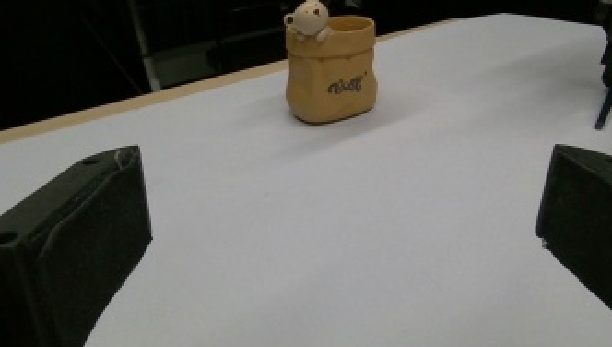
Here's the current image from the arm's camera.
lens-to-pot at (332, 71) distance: 32.9 centimeters
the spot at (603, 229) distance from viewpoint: 7.6 centimeters
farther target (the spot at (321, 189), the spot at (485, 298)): the spot at (321, 189)
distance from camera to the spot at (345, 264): 21.1 centimeters
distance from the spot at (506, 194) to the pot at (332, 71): 16.4 centimeters
